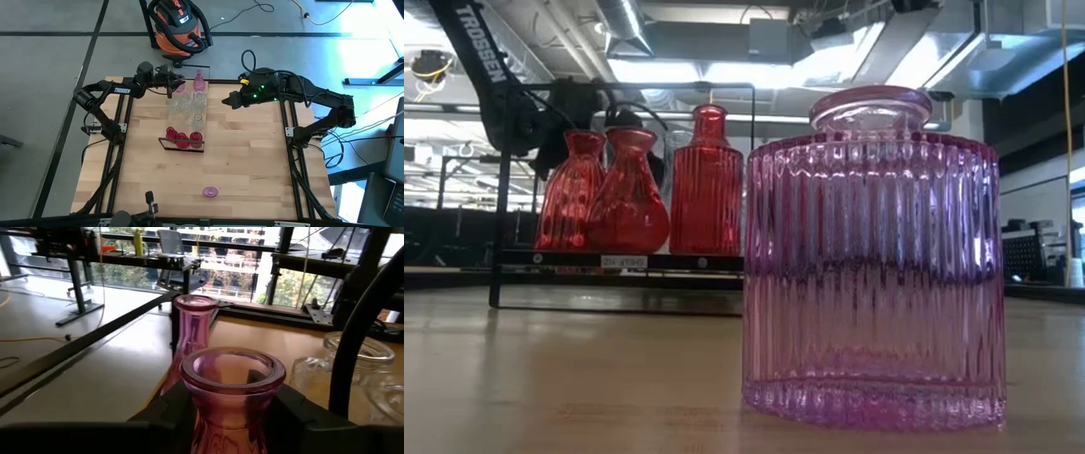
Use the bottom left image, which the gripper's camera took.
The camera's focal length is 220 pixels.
Q1. Tell me the distance from the camera to the taller pink vase at pixel <190, 330>. Give it in m. Number only.
A1. 0.17

Q2. Is the distance from the camera to the surface at <228, 373> greater than the distance to the surface at <103, 289>?
A2. no

Q3. How far does the surface at <38, 280> lie from the point of view of this shot (m)? Number only.
A3. 3.47

Q4. Estimate depth: the surface at <165, 417>. Give it in m. Number only.
A4. 0.06

